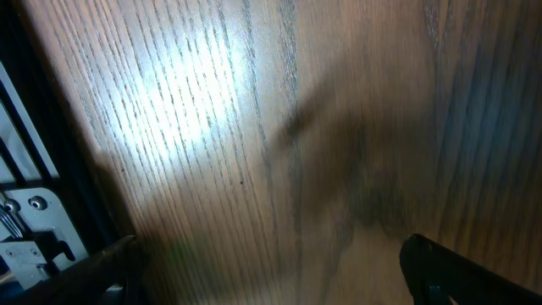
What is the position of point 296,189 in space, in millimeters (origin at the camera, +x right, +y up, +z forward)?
(14, -21, 160)

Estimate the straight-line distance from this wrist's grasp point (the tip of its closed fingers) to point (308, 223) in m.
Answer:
0.076

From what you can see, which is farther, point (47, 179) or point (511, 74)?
point (47, 179)

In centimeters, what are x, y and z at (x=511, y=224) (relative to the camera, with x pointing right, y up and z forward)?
(12.8, -3.8, 14.6)

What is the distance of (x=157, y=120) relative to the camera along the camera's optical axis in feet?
0.518

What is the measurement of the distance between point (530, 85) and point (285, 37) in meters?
0.111

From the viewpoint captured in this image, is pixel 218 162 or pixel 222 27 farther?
pixel 218 162

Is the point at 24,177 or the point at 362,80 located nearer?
the point at 362,80

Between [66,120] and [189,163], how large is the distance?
0.081 m

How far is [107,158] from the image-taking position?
174mm

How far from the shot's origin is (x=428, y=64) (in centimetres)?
12.4

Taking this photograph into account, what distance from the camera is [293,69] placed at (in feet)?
0.442

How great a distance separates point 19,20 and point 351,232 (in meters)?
0.220

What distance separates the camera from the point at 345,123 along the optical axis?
14.1 cm

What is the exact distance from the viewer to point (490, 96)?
12.5 centimetres

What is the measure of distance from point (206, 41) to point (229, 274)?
0.500 feet

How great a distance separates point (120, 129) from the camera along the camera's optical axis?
0.164m

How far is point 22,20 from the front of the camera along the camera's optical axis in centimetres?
14.8

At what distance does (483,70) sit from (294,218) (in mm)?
121

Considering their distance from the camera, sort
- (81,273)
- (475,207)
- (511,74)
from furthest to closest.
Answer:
(475,207)
(511,74)
(81,273)

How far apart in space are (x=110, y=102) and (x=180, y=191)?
66 millimetres

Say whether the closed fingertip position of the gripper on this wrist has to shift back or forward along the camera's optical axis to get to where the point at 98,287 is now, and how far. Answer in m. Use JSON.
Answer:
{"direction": "back", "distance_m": 0.023}

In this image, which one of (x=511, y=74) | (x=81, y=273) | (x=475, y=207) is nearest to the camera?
(x=81, y=273)

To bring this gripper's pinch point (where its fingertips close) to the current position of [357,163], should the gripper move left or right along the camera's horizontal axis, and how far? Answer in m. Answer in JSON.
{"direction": "right", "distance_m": 0.046}

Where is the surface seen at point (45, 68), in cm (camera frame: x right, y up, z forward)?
(-13.1, 4.9, 15.7)

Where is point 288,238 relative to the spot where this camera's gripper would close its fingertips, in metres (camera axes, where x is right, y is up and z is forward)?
(0.011, -0.020, 0.079)

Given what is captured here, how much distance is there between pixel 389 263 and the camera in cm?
16.8
